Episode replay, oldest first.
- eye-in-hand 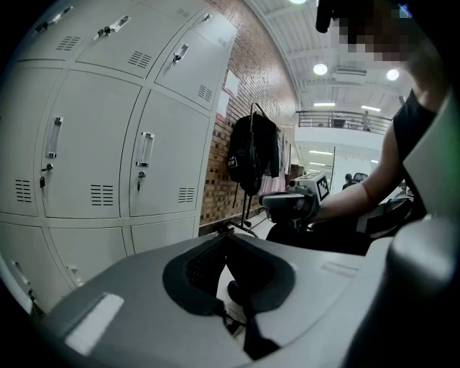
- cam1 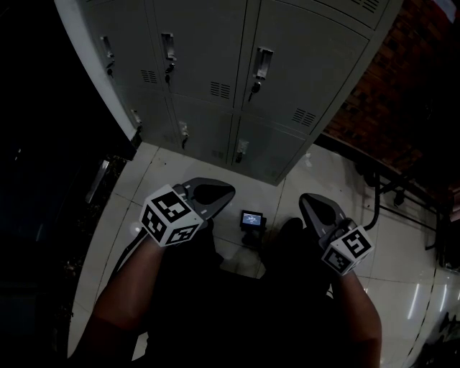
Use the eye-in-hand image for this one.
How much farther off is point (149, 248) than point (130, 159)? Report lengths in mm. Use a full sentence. The range offset of point (149, 248) beyond point (130, 159) is 71 millimetres.
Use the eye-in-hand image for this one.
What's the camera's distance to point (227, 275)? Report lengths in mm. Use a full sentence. The camera depth at point (227, 275) is 741 millimetres.
